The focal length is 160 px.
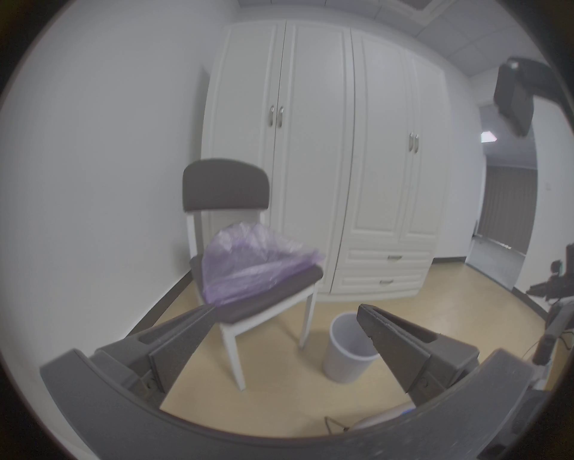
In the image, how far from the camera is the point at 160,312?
26.37 inches

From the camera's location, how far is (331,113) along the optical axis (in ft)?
2.133

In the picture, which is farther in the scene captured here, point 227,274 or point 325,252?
point 325,252

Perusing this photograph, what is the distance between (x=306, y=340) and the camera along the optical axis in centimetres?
62.8

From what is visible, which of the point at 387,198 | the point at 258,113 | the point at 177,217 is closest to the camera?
the point at 258,113

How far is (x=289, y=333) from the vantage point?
0.714 m

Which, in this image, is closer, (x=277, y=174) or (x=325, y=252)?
(x=277, y=174)

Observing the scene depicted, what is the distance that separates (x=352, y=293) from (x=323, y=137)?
3.159 ft

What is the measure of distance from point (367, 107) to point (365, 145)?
8.77 inches

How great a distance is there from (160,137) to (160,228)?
50.4cm

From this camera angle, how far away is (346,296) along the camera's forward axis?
95.8 centimetres

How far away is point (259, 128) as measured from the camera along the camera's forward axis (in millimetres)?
678

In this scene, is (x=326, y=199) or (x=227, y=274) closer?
(x=227, y=274)

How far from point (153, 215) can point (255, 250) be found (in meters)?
0.631

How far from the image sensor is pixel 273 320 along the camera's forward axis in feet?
2.593

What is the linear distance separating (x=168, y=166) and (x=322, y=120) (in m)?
0.885

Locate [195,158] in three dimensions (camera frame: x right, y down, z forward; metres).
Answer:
(-0.680, -0.540, 0.988)

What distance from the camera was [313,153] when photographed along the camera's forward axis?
71.4cm

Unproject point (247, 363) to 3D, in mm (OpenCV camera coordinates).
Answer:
(-171, 568, 531)

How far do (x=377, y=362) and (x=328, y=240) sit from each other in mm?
678

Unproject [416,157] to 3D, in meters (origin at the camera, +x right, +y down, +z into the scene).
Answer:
(0.764, -0.432, 0.695)

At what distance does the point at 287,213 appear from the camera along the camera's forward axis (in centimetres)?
80.0

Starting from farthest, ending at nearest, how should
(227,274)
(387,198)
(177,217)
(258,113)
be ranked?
1. (177,217)
2. (387,198)
3. (258,113)
4. (227,274)
